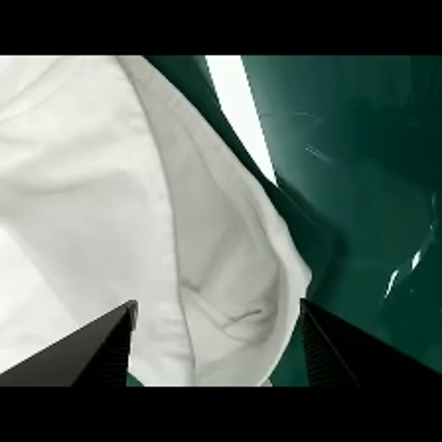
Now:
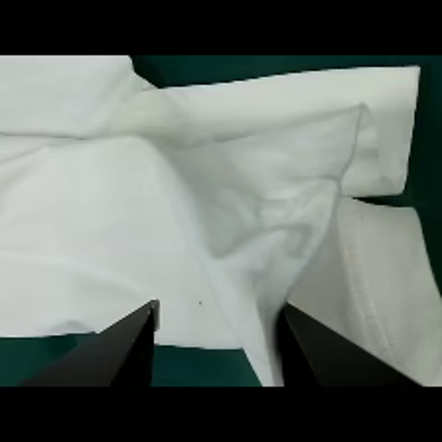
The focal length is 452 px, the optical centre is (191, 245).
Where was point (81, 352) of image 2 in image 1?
on the gripper
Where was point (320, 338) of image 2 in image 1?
on the gripper
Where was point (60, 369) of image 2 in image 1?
on the gripper
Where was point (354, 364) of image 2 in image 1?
on the gripper
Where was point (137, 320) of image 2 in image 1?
on the gripper
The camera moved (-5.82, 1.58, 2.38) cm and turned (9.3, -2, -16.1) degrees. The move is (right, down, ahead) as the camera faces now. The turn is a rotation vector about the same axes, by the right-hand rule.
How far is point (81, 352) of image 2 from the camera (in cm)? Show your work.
Same point in image 1: it moves with the camera, so can't triangulate
Depth ≈ 12.0 cm
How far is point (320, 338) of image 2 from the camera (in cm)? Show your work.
Same point in image 1: it moves with the camera, so can't triangulate
Depth ≈ 13.4 cm
